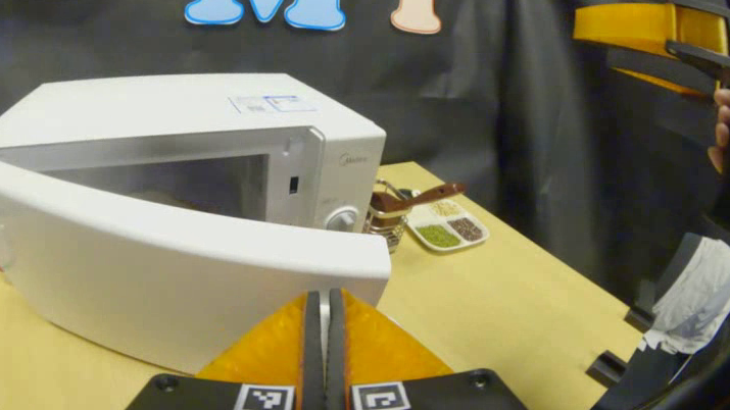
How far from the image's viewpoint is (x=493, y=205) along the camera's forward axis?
3.651ft

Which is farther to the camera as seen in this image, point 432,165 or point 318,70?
point 432,165

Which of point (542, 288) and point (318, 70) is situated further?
point (318, 70)

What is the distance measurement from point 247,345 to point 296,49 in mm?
701

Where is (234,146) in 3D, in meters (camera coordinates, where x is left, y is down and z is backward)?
(0.122, -0.060, -0.284)

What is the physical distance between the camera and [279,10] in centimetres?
55.5

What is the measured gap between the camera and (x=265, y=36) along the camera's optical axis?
1.887 feet

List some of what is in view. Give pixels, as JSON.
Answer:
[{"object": "microwave door", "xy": [159, 255]}]

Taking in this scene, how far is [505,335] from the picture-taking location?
1.458 ft

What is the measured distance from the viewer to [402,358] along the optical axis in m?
0.10

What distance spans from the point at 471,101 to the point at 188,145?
88.8cm

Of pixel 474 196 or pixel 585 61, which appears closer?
pixel 585 61

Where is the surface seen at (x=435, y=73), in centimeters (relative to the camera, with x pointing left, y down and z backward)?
(-21.4, -41.7, -85.4)

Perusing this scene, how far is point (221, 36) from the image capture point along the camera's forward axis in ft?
1.71

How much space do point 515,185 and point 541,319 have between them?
63.6 centimetres

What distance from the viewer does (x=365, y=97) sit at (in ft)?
2.60

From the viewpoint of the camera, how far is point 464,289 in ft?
1.75

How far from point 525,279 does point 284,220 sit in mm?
468
